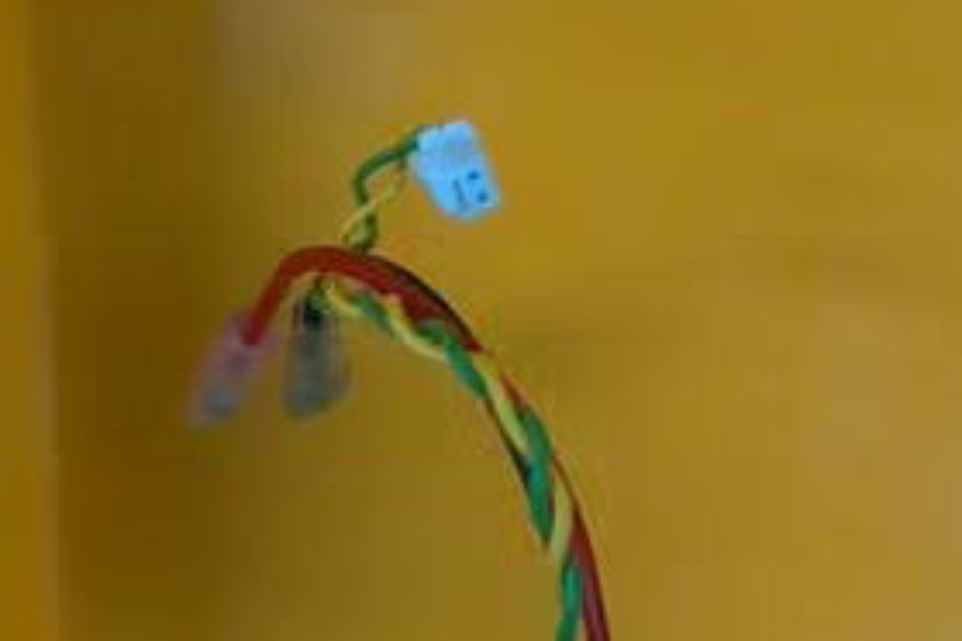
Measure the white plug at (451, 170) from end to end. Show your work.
Physical span: about 1.3 cm
Endpoints: (434, 125), (471, 218)
Span in pixels = sqrt((471 - 434)^2 + (218 - 125)^2) = 100 px
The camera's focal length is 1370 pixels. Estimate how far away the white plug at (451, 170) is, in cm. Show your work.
Distance from the camera = focal length * physical span / span in pixels = 1370 * 1.3 / 100 = 17.8 cm
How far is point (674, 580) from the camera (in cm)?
19.2
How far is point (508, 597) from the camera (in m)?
0.20
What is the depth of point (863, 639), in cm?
19.0
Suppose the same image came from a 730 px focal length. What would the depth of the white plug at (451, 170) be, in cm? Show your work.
Distance from the camera = focal length * physical span / span in pixels = 730 * 1.3 / 100 = 9.5 cm
